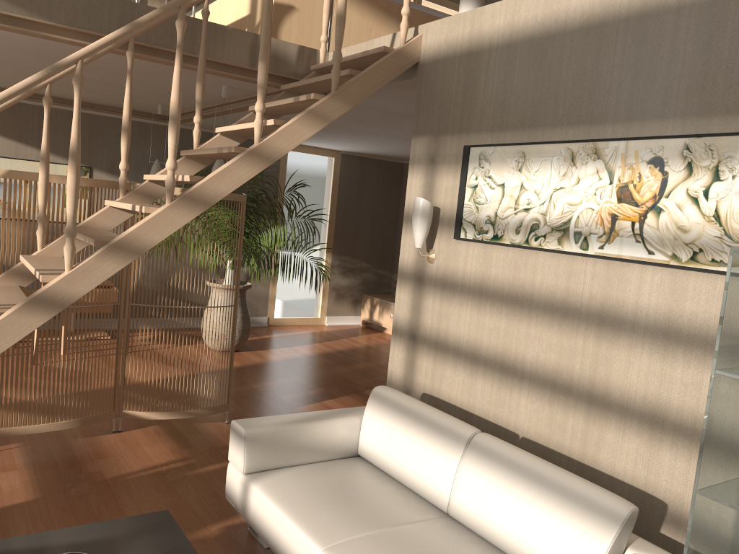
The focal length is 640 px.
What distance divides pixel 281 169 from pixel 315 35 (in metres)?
2.84

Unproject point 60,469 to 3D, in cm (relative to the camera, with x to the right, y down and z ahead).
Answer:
(-173, 108, 359)

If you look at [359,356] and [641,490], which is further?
[359,356]

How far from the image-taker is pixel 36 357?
12.4ft

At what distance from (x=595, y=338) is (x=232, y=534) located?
6.32 feet

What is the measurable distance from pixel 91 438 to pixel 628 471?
126 inches

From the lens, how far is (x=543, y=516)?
2.26 metres

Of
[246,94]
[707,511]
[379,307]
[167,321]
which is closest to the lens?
[707,511]

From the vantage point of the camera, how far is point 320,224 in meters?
8.68

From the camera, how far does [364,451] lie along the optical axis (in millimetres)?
3146

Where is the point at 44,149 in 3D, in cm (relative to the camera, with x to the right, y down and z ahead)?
(-179, -70, 351)

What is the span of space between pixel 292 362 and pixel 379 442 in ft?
11.9

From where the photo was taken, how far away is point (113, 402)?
421cm

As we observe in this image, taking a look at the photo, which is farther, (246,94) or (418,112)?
(246,94)

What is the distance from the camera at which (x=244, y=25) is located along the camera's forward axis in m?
5.82

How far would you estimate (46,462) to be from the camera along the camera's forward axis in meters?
3.68

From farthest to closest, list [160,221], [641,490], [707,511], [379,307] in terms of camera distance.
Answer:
[379,307] > [160,221] > [641,490] > [707,511]

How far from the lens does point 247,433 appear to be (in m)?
2.88

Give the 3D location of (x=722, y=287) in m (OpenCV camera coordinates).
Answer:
(1.23, 0.04, 2.24)

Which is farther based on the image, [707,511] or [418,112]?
[418,112]

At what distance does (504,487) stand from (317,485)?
83 cm

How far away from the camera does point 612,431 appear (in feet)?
8.48

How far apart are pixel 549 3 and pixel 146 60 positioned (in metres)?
2.44
